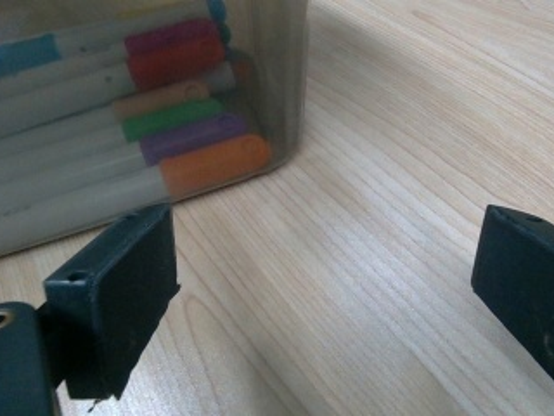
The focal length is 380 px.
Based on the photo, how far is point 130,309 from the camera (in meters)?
0.074

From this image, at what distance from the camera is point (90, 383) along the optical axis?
0.067m

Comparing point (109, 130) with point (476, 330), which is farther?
point (109, 130)

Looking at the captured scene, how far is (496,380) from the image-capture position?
0.114 metres

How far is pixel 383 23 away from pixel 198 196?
7.17 inches

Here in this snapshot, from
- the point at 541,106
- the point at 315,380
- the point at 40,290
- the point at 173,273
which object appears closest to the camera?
the point at 173,273

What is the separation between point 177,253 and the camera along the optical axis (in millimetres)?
154

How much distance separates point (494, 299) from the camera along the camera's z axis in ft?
0.286

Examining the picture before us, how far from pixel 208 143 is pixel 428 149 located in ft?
0.336

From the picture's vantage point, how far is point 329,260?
0.145 meters

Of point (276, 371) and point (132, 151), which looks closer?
point (276, 371)

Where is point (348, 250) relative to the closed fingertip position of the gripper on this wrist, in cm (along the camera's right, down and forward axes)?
(1.6, 1.0, 3.5)

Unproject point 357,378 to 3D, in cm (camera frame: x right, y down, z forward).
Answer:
(2.6, 5.4, 11.8)

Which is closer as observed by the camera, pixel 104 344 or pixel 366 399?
pixel 104 344

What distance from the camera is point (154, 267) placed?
8.4cm

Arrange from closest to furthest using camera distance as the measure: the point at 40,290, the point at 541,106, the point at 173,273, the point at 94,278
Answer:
the point at 94,278 → the point at 173,273 → the point at 40,290 → the point at 541,106

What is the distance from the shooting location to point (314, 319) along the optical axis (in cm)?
13.1

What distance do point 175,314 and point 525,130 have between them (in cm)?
18.0

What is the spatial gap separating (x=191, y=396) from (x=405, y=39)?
0.234 metres

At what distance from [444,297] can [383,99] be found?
115mm

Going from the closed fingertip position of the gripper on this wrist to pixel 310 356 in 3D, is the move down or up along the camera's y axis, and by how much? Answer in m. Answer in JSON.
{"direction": "down", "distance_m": 0.043}

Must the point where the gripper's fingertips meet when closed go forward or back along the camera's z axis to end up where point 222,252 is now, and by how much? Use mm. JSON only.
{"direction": "forward", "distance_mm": 40}

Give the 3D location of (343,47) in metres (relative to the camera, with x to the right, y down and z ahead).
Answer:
(0.043, -0.102, 0.239)

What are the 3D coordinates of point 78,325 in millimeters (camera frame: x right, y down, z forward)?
(-34, 20, 64)

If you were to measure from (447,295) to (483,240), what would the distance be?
49mm

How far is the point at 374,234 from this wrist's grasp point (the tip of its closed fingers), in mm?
47

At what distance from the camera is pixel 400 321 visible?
0.421 ft
